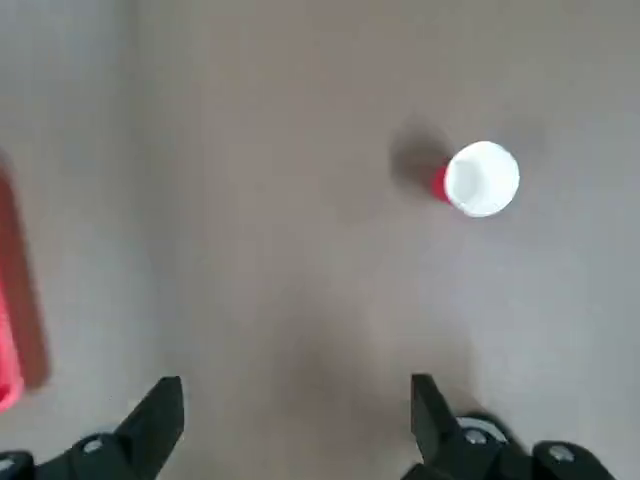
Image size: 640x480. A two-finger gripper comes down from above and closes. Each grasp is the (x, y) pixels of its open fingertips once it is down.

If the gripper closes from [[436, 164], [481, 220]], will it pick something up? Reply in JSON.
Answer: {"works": true}

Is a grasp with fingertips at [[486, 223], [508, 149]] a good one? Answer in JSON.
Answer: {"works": true}

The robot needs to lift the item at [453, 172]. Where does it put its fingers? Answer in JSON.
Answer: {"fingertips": [[469, 141], [479, 218]]}

